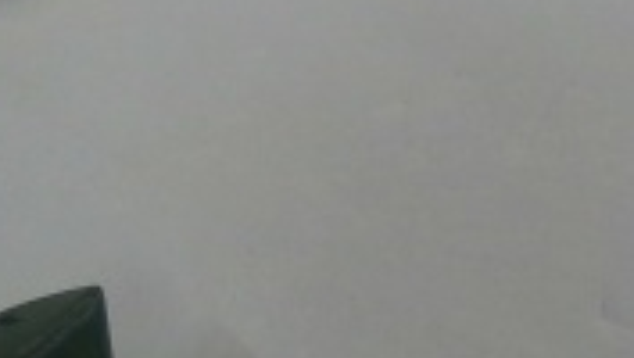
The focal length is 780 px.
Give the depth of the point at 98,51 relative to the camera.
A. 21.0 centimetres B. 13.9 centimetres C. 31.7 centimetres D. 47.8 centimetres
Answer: B
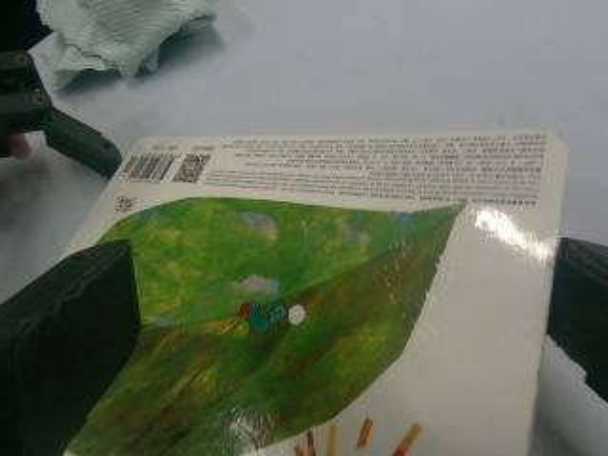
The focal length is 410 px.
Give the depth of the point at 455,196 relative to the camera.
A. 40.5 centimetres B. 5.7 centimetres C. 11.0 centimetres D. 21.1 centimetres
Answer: C
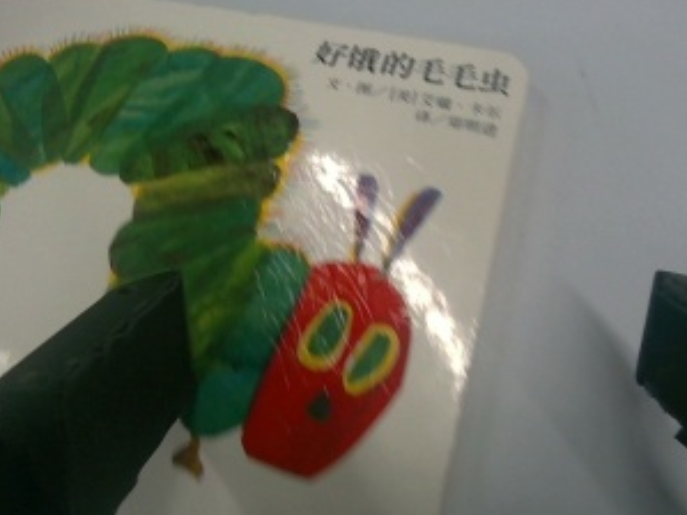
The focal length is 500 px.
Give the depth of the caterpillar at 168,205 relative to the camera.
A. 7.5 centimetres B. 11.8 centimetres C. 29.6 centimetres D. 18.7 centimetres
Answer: B
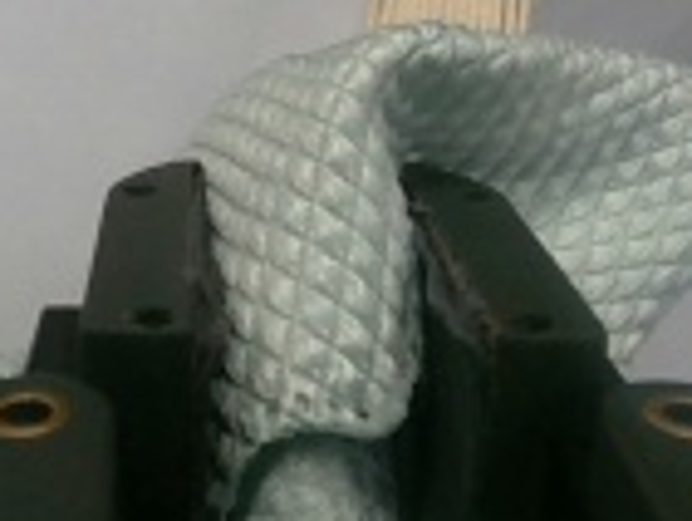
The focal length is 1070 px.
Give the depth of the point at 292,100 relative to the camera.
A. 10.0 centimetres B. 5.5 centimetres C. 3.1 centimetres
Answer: A
